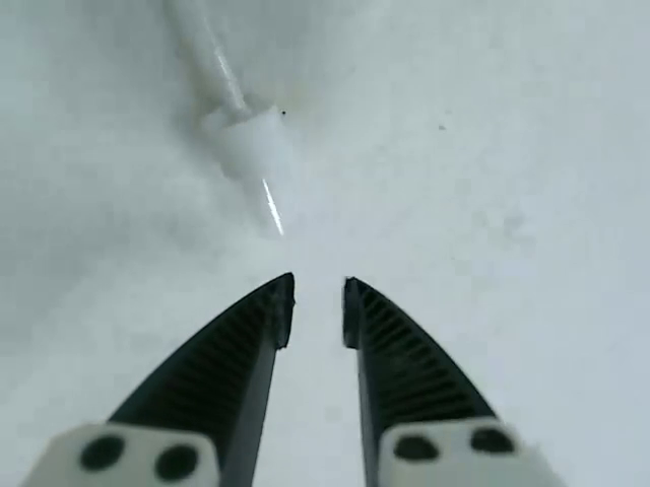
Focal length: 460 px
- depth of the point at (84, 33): 13.1 cm.
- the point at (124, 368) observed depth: 17.7 cm.
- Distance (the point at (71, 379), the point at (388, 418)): 14.4 cm.
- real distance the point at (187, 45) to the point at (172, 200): 5.0 cm.
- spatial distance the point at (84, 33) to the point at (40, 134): 3.4 cm.
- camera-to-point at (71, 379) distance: 17.5 cm.
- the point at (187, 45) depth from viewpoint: 13.7 cm.
